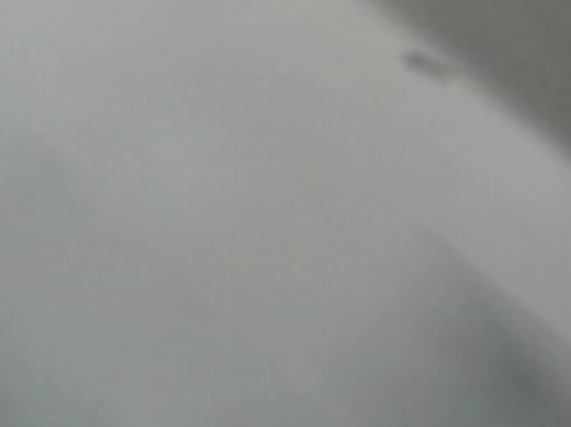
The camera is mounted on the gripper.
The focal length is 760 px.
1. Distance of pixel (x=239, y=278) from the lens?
Around 13.4 cm
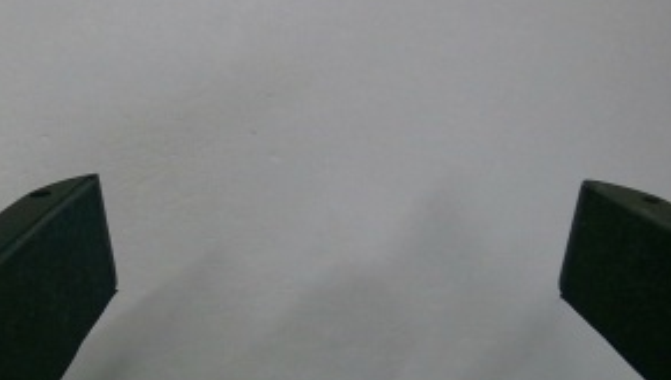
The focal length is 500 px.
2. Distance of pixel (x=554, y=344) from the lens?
Around 13.1 cm
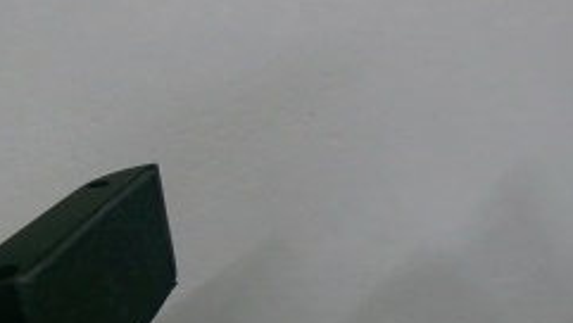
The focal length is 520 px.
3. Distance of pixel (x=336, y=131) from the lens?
Around 14.3 cm
